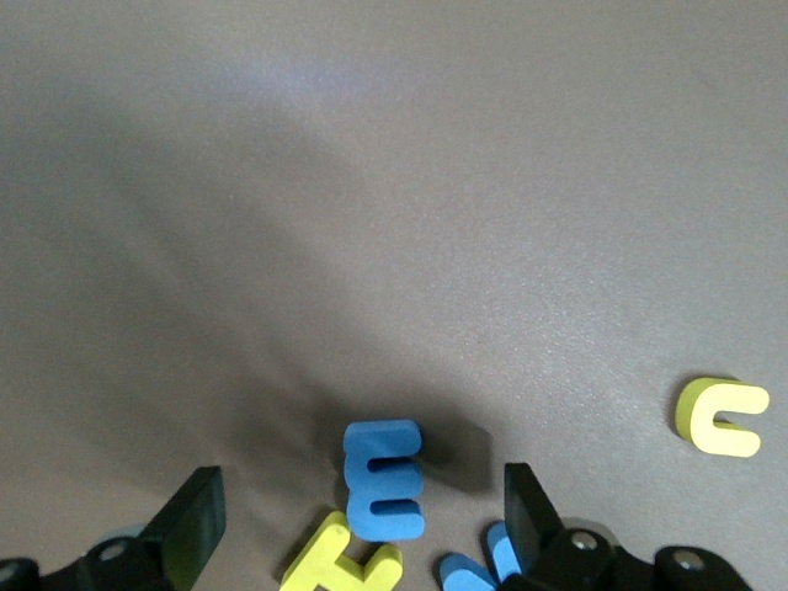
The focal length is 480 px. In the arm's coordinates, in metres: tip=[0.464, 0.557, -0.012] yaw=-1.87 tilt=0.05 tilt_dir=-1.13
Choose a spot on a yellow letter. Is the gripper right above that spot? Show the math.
Yellow letter: at (341, 564)
Going straight down, the gripper lands at: (365, 470)
Offset right in the picture ≈ -0.007 m
Offset up in the picture ≈ -0.023 m
Picture right, in the arm's axes = (cos(yaw), sin(yaw)) = (cos(-1.87), sin(-1.87)) = (-0.295, -0.956)
Picture up, in the arm's axes = (-sin(yaw), cos(yaw)) = (0.956, -0.295)
Move = offset right × picture right + offset up × picture up = -0.007 × (-0.295, -0.956) + (-0.023) × (0.956, -0.295) = (-0.020, 0.013) m
Target = tip + move = (0.464, 0.557) + (-0.020, 0.013) = (0.444, 0.570) m
Length of the move = √((-0.020)² + 0.013²) = 0.024 m
Lined up (within 0.02 m)? 0.024 ≥ 0.02, so no
